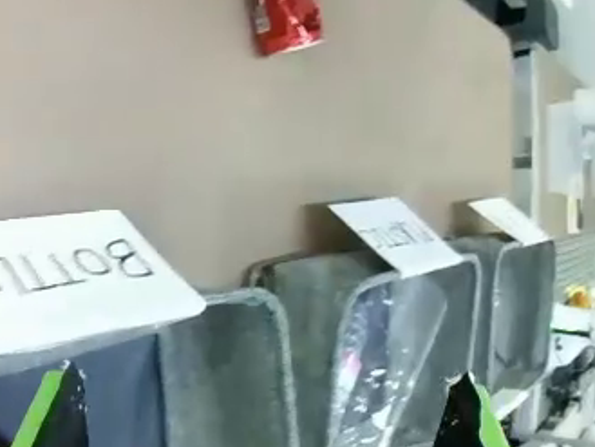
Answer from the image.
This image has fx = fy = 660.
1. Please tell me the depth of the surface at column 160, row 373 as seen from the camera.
About 46.0 centimeters from the camera.
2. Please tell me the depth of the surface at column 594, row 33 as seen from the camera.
About 334.9 centimeters from the camera.
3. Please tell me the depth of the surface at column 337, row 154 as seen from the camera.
About 64.1 centimeters from the camera.
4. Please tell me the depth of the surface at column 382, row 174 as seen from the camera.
About 71.7 centimeters from the camera.
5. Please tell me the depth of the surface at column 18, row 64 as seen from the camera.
About 35.7 centimeters from the camera.
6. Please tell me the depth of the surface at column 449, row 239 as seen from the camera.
About 82.9 centimeters from the camera.
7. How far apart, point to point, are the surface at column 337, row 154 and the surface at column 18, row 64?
roughly 35.0 centimeters
